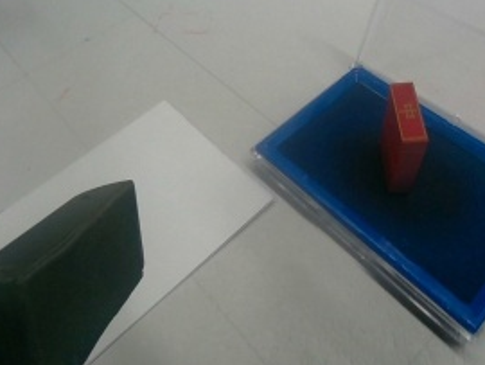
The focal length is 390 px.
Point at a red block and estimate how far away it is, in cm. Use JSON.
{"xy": [405, 133], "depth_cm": 15.2}
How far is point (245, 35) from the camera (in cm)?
28.2
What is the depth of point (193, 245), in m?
0.196
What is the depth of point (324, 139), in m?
0.208
